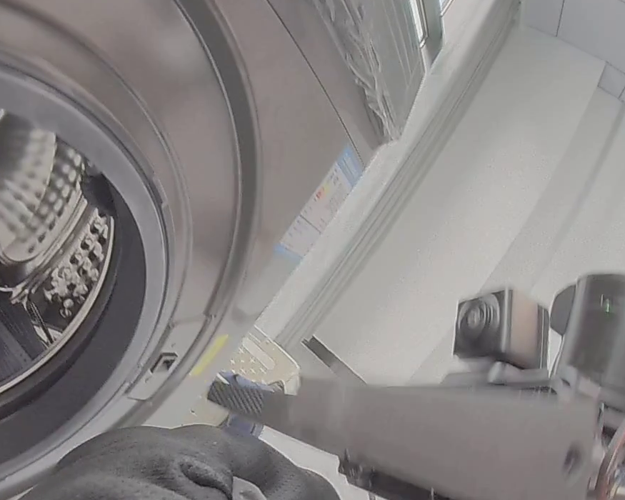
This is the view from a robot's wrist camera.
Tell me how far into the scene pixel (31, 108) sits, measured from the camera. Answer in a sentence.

Measured from the camera, pixel (31, 108) is 115 millimetres away.

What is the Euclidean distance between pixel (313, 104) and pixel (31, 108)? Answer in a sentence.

The direct distance between pixel (313, 104) and pixel (31, 108) works out to 184 millimetres.

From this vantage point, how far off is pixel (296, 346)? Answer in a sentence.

Along the camera's viewing axis, pixel (296, 346) is 2347 millimetres out.

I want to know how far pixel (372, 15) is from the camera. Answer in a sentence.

The distance from the camera to pixel (372, 15) is 244 millimetres.

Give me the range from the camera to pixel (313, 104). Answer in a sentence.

In this image, the depth of pixel (313, 104) is roughly 257 millimetres.

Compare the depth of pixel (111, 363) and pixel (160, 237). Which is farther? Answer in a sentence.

Of pixel (111, 363) and pixel (160, 237), the one with the larger depth is pixel (111, 363).

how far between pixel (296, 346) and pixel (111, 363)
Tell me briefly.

Straight-line distance, pixel (296, 346) to pixel (111, 363): 2161 millimetres.

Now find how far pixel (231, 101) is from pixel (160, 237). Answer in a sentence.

A straight line from pixel (160, 237) to pixel (231, 101) would be 93 millimetres long.

